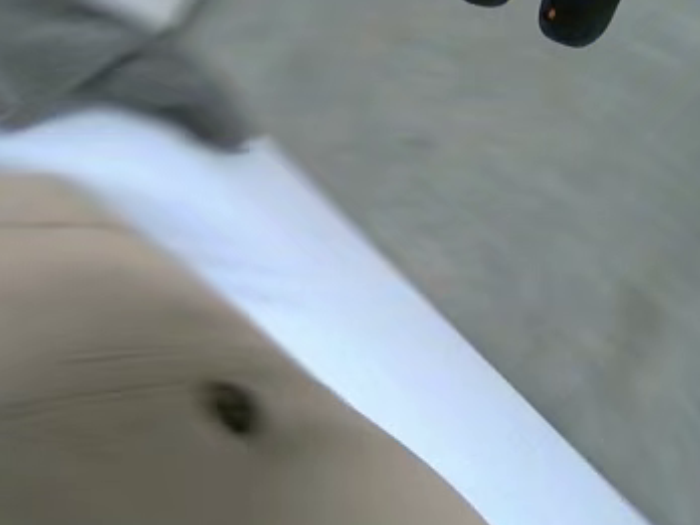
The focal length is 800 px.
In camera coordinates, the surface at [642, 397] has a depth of 61.3 cm.
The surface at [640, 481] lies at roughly 60.6 cm from the camera.
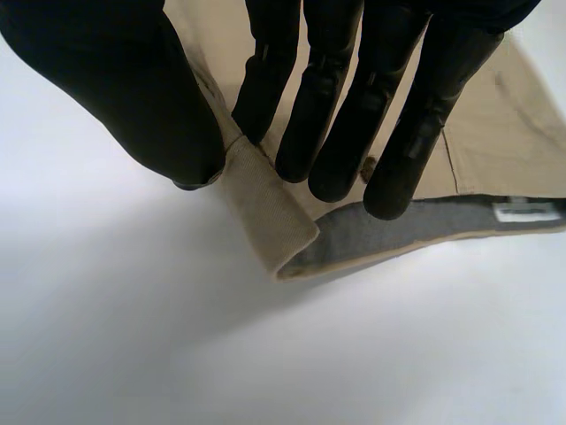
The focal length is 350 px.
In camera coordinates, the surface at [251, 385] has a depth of 17.8 cm.
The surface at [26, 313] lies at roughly 16.6 cm from the camera.
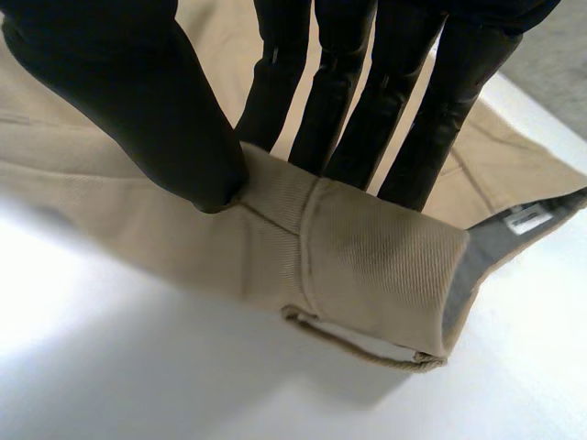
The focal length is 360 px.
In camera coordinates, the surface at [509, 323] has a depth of 21.6 cm.
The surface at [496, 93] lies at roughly 52.6 cm from the camera.
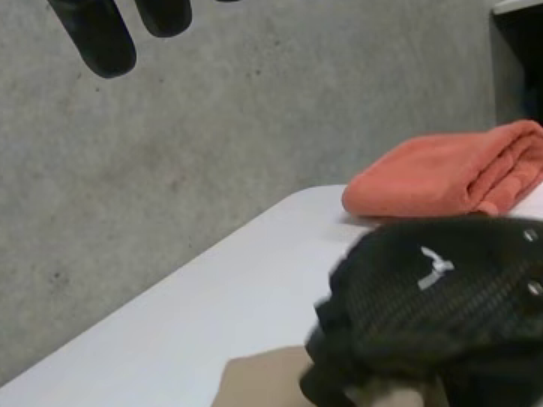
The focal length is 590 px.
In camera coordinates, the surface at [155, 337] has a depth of 65.3 cm.
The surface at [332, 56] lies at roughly 111.1 cm from the camera.
